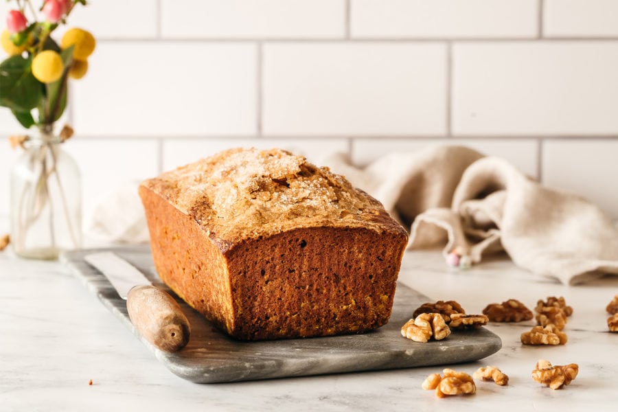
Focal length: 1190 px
what is distance of the walnut piece at (440, 309) to the camera
Use centimeters. No need to be exact. Spell it out. Seventy-five centimetres.
How far does the pumpkin walnut bread loaf at (273, 246) lie from the point of view of this shot? Use centimeters. No need to be exact. Spell it out. Seventy-one centimetres.
Is it the case that the clear glass jar is closer to the camera than the knife? No.
Guess how far the surface at (367, 246) is from the lens. Use centimeters. No need to be exact. Spell it out. Seventy-three centimetres.
How far is the surface at (264, 195) from me, looking through this camera? Use centimeters. No need to be exact. Spell it out. Seventy-four centimetres.
How much is the distance from the pumpkin walnut bread loaf at (273, 246) to the surface at (94, 130)? Use centimeters. No need to be exact. Spell it out. Fifty-one centimetres.
camera to the surface at (284, 96) distance pls
Use centimeters. No need to be exact. Spell it out. One hundred sixteen centimetres.
